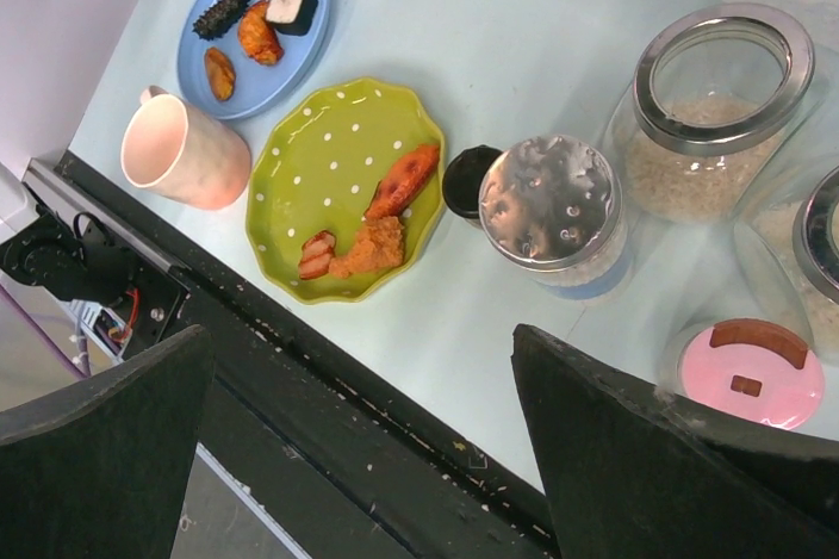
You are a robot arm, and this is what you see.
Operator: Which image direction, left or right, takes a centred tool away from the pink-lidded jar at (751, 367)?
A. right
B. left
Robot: B
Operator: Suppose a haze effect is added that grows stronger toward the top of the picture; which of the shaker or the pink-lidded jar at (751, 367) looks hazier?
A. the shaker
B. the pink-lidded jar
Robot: A
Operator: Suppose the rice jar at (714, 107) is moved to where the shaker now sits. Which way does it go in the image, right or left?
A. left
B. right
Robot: A
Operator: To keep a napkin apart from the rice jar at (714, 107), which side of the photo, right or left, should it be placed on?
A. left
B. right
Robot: A
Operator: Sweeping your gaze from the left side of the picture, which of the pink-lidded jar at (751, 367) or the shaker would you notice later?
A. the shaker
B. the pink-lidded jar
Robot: B
